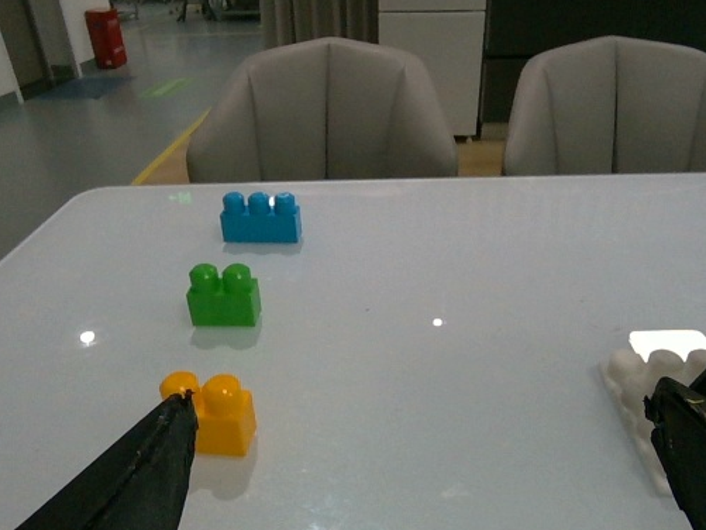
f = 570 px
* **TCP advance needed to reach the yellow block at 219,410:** 21.4 cm
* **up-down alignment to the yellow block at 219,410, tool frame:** 21.5 cm down
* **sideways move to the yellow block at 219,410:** 10.5 cm left
